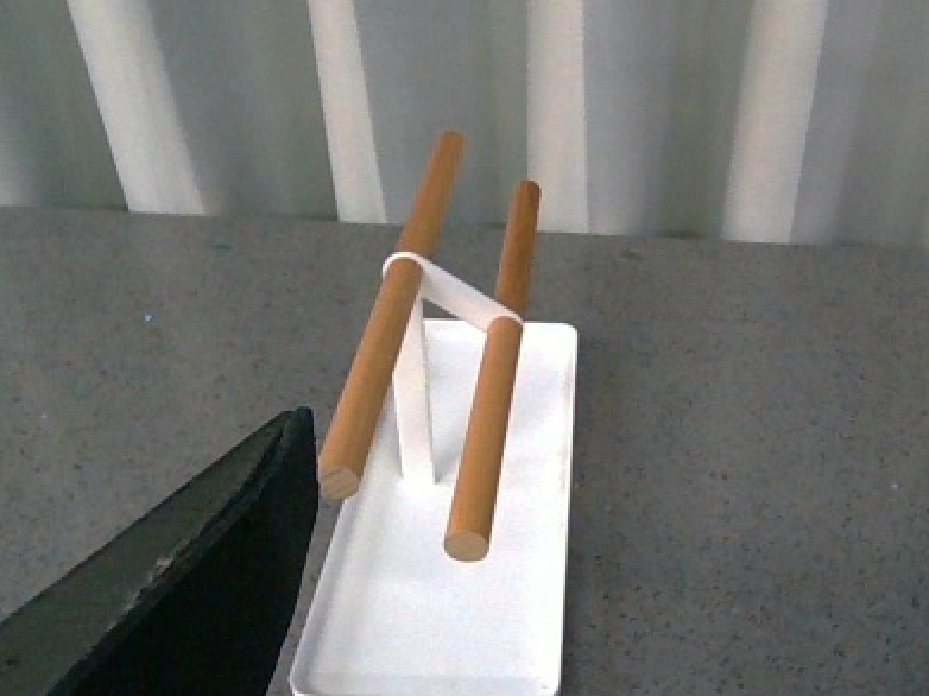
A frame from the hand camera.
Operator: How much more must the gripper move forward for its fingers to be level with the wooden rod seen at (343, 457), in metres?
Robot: It's 0.144 metres.
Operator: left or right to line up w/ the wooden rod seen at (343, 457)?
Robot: Left!
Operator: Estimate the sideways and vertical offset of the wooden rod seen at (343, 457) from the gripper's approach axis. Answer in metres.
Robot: Shift 0.090 metres to the left and 0.131 metres down.
